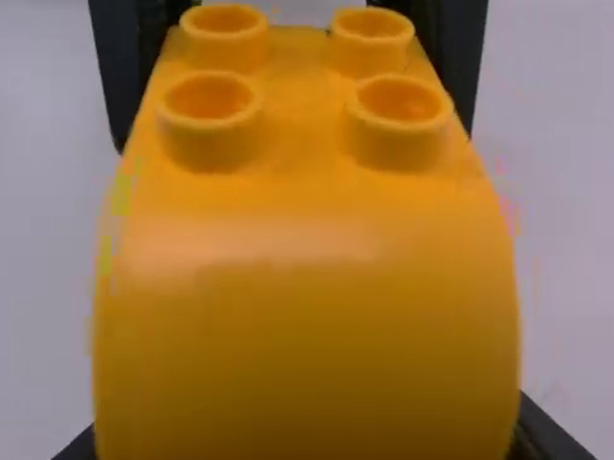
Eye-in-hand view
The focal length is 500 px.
nearest to cam (pixel (242, 330)|pixel (371, 38)): Pixel (242, 330).
direct distance pixel (58, 100)–pixel (71, 102): 0.2 in.
proximity winner pixel (71, 102) vs pixel (569, 329): Pixel (569, 329).
pixel (58, 100) depth (from camera): 7.0 in.
